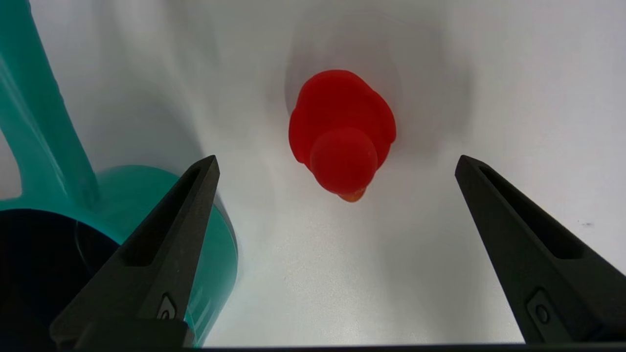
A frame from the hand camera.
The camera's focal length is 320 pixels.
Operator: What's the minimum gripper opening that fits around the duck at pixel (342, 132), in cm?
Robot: 4.5
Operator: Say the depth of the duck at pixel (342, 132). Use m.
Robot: 0.122
